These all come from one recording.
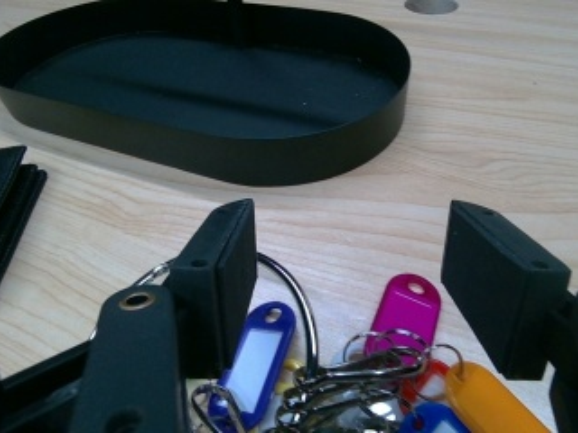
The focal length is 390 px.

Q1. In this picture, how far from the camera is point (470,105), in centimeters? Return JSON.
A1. {"estimate_cm": 23.9}

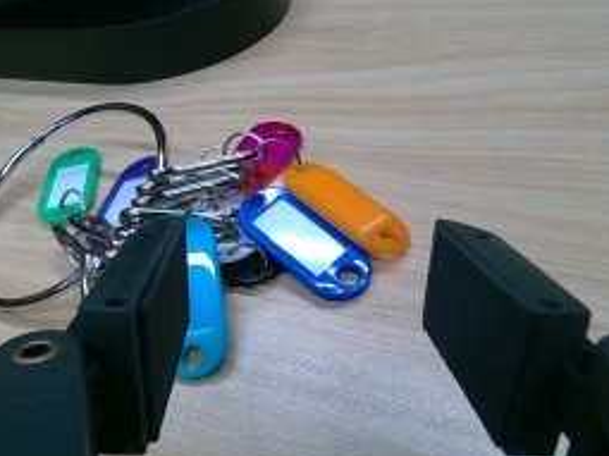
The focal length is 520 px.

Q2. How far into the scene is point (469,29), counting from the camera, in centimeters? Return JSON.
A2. {"estimate_cm": 26.0}

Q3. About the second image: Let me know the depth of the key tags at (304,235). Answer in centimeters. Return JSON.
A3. {"estimate_cm": 16.3}

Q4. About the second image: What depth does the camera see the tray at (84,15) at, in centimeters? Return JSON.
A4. {"estimate_cm": 33.3}

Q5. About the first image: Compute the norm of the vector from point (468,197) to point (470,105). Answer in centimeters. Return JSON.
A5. {"estimate_cm": 8.5}

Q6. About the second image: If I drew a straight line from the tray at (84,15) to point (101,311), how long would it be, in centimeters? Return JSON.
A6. {"estimate_cm": 32.7}

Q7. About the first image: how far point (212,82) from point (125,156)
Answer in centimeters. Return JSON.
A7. {"estimate_cm": 9.0}

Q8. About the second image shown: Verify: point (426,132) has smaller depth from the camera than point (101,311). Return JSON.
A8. {"estimate": false}

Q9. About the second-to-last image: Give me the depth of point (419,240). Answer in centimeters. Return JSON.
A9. {"estimate_cm": 17.1}

